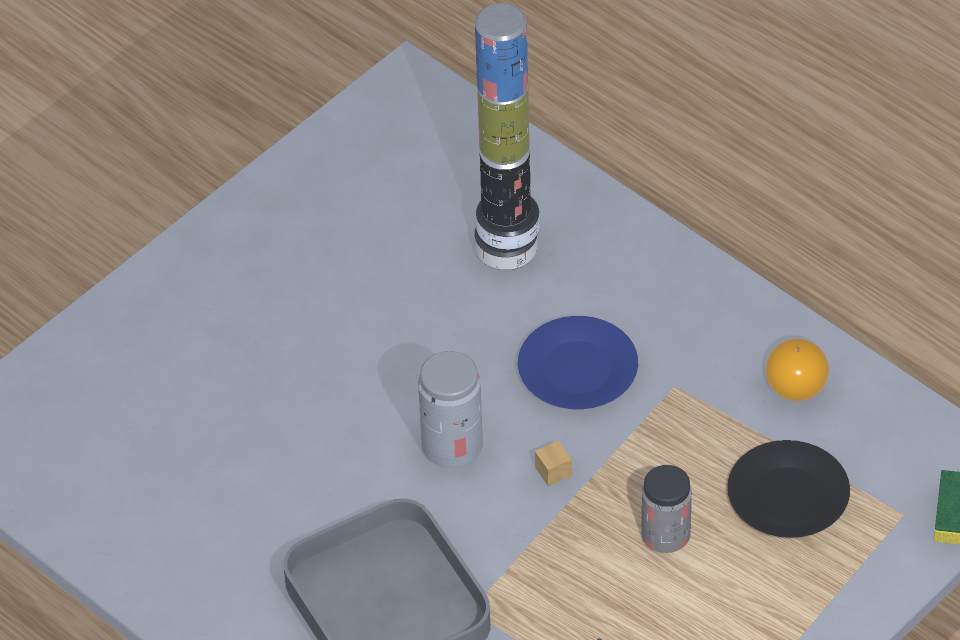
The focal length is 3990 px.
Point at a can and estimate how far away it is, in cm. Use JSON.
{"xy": [503, 128], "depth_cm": 517.0}
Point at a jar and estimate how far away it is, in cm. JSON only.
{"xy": [666, 509], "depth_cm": 498.2}
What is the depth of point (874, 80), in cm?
646.6
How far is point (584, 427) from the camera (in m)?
5.188
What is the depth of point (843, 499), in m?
5.084
